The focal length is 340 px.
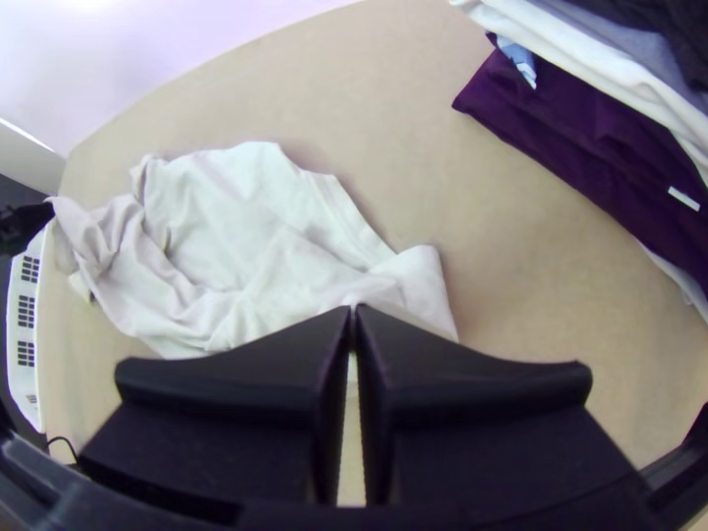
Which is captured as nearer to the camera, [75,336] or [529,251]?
[529,251]

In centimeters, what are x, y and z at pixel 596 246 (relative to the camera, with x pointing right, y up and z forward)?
(17.2, 0.8, 19.5)

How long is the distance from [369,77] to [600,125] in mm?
220

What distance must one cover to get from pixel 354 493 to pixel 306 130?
0.322m

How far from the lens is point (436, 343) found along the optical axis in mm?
67

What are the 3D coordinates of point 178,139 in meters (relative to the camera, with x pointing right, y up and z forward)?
(-0.232, 0.160, 0.378)

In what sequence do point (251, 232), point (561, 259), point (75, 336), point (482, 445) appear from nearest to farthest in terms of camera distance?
point (482, 445), point (561, 259), point (251, 232), point (75, 336)

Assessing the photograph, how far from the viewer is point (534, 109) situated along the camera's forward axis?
18.9 centimetres

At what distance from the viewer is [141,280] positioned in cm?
29.1

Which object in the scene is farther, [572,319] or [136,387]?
[572,319]

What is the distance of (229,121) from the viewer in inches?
13.62

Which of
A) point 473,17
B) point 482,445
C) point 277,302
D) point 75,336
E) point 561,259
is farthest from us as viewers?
point 75,336

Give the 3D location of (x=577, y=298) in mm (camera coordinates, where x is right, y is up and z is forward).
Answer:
(153, -27, 196)

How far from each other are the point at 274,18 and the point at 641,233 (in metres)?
0.558

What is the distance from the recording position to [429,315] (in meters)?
0.216

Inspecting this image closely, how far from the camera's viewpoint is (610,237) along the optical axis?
19.2 centimetres

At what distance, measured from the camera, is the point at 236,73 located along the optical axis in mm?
364

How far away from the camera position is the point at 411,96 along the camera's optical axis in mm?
268

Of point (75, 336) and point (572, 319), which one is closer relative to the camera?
point (572, 319)

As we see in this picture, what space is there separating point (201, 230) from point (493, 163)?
0.268 m

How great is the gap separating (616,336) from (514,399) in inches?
8.54

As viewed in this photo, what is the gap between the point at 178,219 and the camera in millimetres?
309

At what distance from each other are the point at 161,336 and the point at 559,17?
0.385 m
